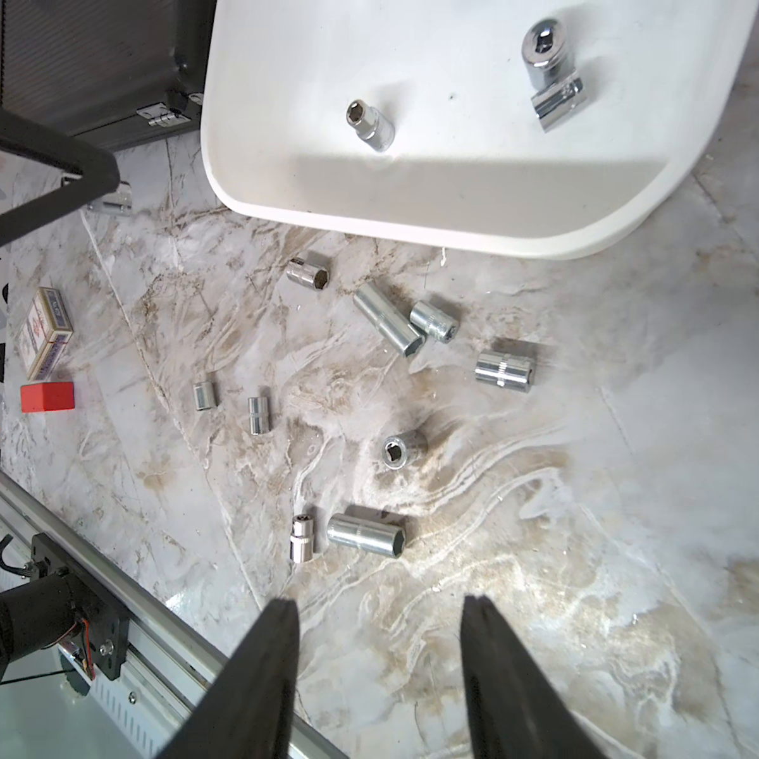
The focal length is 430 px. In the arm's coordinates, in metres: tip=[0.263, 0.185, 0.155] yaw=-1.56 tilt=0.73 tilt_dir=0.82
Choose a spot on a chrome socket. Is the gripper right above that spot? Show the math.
Chrome socket: pixel (375, 304)
Spot straight below the gripper: (537, 491)
Gap right in the picture: about -0.086 m
Gap up in the picture: about 0.093 m
Picture right, in the arm's axes = (cos(yaw), sin(yaw)) = (cos(-1.56), sin(-1.56)) = (0.011, -1.000)
Picture up, in the arm's axes = (-sin(yaw), cos(yaw)) = (1.000, 0.011)
Move = gap right * picture right + gap up * picture up = -0.086 * (0.011, -1.000) + 0.093 * (1.000, 0.011) = (0.092, 0.087) m
New position = tip + move = (0.263, 0.185) + (0.092, 0.087) = (0.355, 0.272) m
Distance to move = sqrt(0.092^2 + 0.087^2) = 0.127 m
Lined up (within 0.02 m)? 0.127 >= 0.02, so no
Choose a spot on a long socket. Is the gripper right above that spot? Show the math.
Long socket: pixel (350, 530)
Spot straight below the gripper: (537, 491)
Gap right in the picture: about -0.106 m
Gap up in the picture: about -0.033 m
Picture right, in the arm's axes = (cos(yaw), sin(yaw)) = (cos(-1.56), sin(-1.56)) = (0.011, -1.000)
Picture up, in the arm's axes = (-sin(yaw), cos(yaw)) = (1.000, 0.011)
Move = gap right * picture right + gap up * picture up = -0.106 * (0.011, -1.000) + (-0.033) * (1.000, 0.011) = (-0.034, 0.106) m
New position = tip + move = (0.263, 0.185) + (-0.034, 0.106) = (0.229, 0.291) m
Distance to move = sqrt((-0.034)^2 + 0.106^2) = 0.111 m
Lined up (within 0.02 m)? 0.111 >= 0.02, so no
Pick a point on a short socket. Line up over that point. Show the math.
Short socket: pixel (438, 325)
Spot straight below the gripper: (537, 491)
Gap right in the picture: about -0.048 m
Gap up in the picture: about 0.080 m
Picture right, in the arm's axes = (cos(yaw), sin(yaw)) = (cos(-1.56), sin(-1.56)) = (0.011, -1.000)
Picture up, in the arm's axes = (-sin(yaw), cos(yaw)) = (1.000, 0.011)
Move = gap right * picture right + gap up * picture up = -0.048 * (0.011, -1.000) + 0.080 * (1.000, 0.011) = (0.079, 0.049) m
New position = tip + move = (0.263, 0.185) + (0.079, 0.049) = (0.342, 0.234) m
Distance to move = sqrt(0.079^2 + 0.049^2) = 0.093 m
Lined up already (within 0.02 m)? 0.093 >= 0.02, so no
